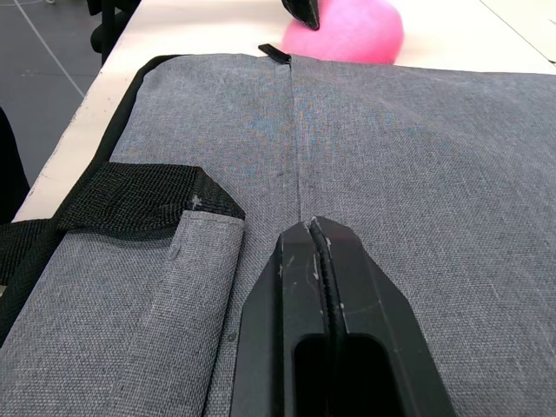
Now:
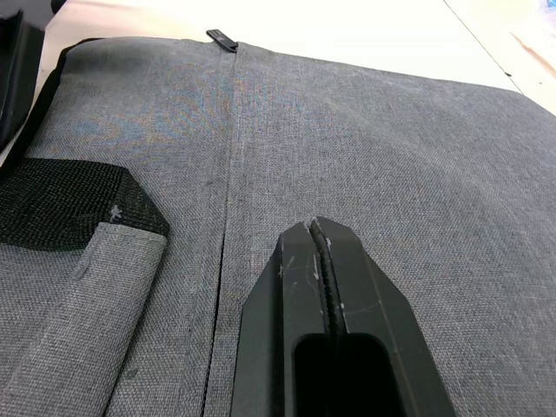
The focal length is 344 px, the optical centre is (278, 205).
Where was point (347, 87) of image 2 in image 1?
[398, 85]
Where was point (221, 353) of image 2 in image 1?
hidden
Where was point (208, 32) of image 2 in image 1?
[260, 47]
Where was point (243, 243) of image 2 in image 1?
hidden
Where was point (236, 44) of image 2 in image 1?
[288, 56]
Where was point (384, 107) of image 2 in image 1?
[438, 100]
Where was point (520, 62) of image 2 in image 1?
out of view
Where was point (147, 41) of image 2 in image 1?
[208, 57]
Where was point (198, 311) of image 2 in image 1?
hidden
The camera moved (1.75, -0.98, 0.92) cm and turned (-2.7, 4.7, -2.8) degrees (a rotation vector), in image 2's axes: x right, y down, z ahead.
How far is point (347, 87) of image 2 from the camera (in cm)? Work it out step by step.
Match in image 1: (398, 85)
Lens distortion: small
With the camera's turn undone = (398, 85) rotated by (2.7, -4.7, 2.8) degrees = (375, 75)
Disparity in x = 375 - 347 = 28 px
Pixels from centre = 375 - 278 = 97 px
Depth = (focal length · move right - pixels from centre · move ahead) / disparity = (344 · 1.75 - 97 · 0.92) / 28 = (602 - 89.24) / 28 = 512.76 / 28 = 18.3 cm
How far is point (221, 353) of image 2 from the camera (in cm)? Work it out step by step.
Match in image 1: hidden, so can't triangulate
Estimated depth ≈ 8.5 cm
